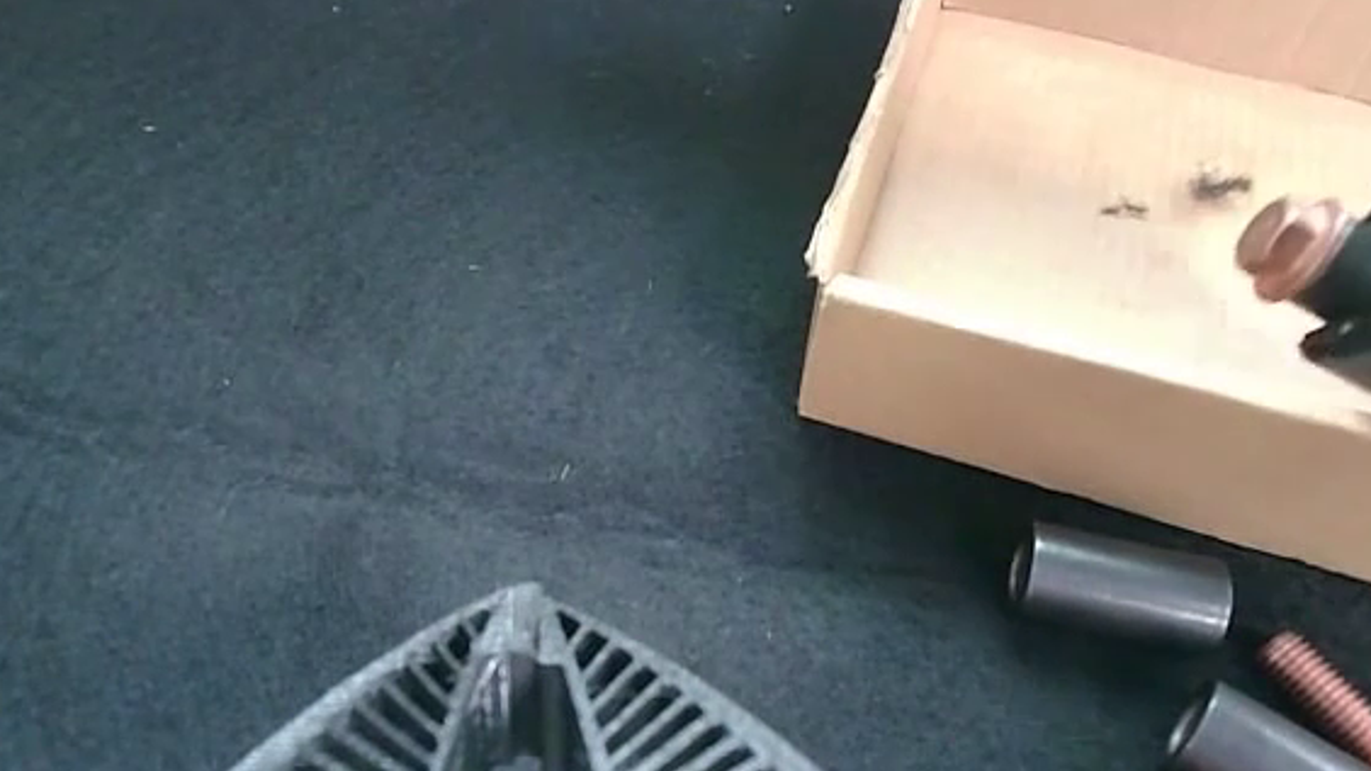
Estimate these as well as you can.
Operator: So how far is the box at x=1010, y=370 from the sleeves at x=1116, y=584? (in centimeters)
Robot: 4.1 centimeters
